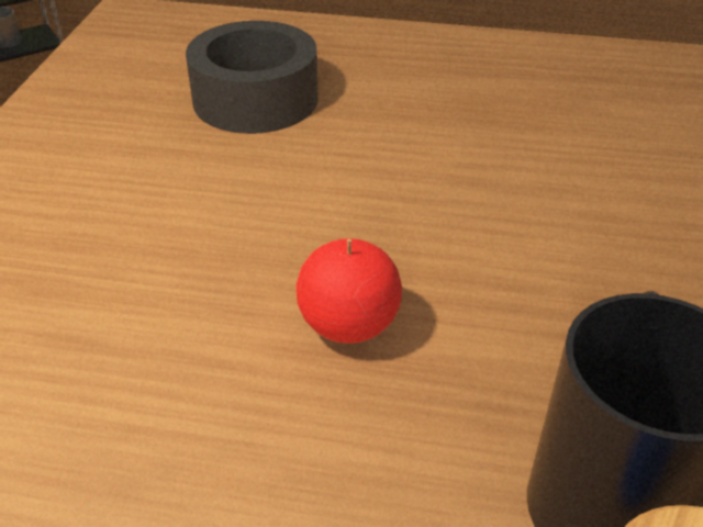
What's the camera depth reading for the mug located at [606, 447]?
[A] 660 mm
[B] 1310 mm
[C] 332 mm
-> C
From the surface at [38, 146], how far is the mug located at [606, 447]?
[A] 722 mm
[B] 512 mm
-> B
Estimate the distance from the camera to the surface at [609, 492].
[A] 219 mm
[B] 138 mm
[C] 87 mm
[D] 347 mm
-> D
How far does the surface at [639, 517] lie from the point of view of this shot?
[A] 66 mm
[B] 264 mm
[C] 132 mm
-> B
